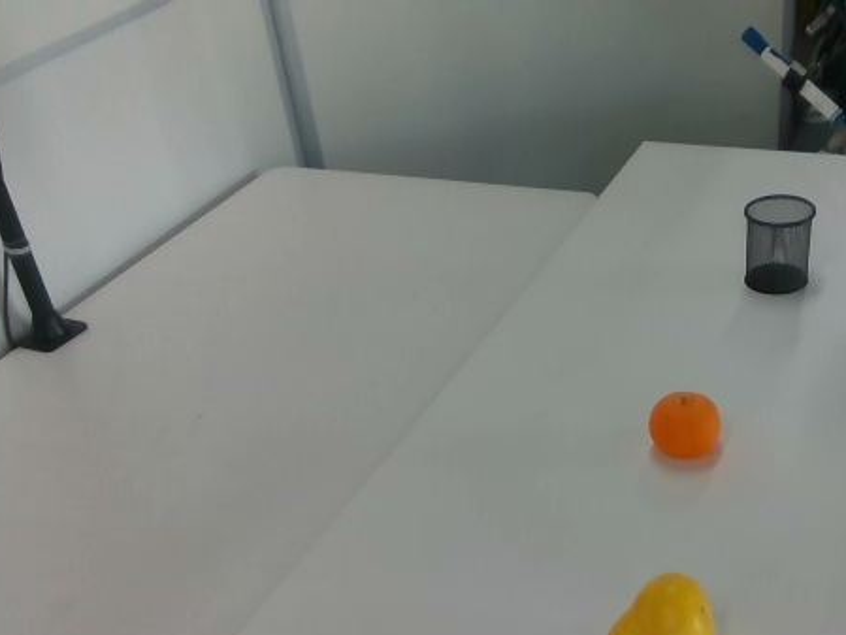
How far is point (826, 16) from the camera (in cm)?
113.5
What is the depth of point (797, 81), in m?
1.213
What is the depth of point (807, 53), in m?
1.153
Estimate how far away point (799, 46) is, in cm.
115.4
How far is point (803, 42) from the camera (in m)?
1.144
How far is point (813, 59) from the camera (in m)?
1.162
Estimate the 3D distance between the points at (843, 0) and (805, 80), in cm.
10.7
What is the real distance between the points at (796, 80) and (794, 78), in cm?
0.3
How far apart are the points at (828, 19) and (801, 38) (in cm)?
3.0
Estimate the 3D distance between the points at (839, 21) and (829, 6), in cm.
1.7
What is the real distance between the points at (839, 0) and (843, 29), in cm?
3.7
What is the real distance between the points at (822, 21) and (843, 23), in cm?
2.7
